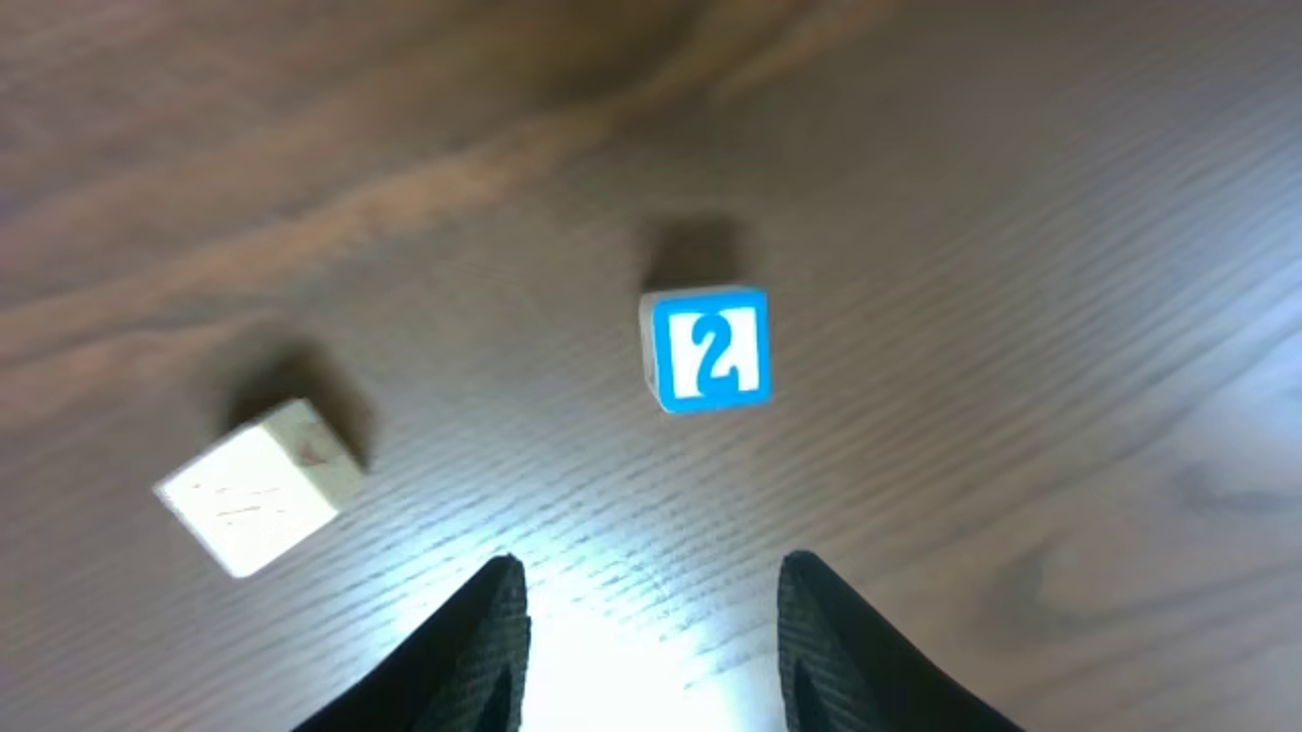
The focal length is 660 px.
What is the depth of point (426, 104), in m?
0.181
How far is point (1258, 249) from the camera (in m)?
0.217
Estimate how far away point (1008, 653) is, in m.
0.231
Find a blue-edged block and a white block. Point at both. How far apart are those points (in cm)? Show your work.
Blue-edged block: at (702, 324), depth: about 16.9 cm
White block: at (265, 489), depth: about 16.3 cm
Difference across the image: about 11.6 cm
Depth difference = 16.9 - 16.3 = 0.6 cm
Total distance = sqrt(difference across the image^2 + depth difference^2) = sqrt(11.6^2 + 0.6^2) = 11.6 cm
